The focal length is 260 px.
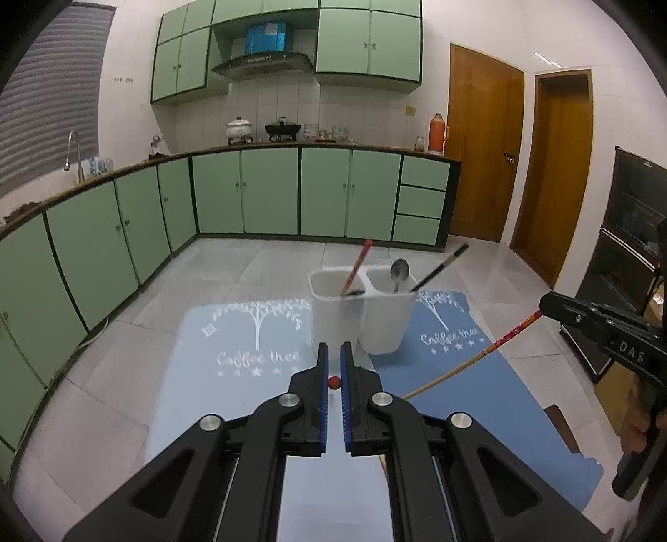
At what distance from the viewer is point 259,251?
1.88m

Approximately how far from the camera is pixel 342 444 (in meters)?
0.27

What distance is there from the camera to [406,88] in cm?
160.4

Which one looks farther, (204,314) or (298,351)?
(204,314)

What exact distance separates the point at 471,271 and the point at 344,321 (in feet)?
5.92

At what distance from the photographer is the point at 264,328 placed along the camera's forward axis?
432 millimetres

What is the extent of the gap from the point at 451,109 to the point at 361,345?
2.47 m

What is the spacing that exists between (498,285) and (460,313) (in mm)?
1503

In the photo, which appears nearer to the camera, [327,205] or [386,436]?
[386,436]

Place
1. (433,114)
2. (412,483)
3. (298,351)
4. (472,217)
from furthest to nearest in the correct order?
(472,217), (433,114), (298,351), (412,483)

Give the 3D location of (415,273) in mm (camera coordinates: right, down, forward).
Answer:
(561, -69, 1693)

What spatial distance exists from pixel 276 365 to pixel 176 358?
0.17 metres

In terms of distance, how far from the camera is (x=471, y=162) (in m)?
2.06

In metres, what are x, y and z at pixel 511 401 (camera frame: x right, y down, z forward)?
(0.285, 0.188, 0.304)

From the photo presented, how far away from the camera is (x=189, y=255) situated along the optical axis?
70.45 inches

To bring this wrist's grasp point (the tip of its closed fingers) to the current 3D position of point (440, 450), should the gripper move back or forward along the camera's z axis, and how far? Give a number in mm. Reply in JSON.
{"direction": "back", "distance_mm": 71}

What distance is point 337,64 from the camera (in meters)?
1.36

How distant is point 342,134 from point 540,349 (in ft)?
6.42

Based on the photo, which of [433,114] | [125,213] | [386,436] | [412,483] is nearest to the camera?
[412,483]

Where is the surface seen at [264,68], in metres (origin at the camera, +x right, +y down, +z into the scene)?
(-0.586, -1.814, 1.525)

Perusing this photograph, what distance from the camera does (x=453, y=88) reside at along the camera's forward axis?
1678 mm

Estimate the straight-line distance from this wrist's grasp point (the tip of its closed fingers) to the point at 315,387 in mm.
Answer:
48

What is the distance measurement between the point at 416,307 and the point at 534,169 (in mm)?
2638

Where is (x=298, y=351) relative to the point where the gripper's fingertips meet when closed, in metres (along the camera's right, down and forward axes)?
(-0.056, 0.073, 0.265)

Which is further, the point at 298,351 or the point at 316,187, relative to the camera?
the point at 316,187

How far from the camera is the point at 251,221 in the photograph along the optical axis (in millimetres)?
1991

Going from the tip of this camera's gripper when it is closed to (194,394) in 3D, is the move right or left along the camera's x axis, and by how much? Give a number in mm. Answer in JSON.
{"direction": "left", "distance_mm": 199}
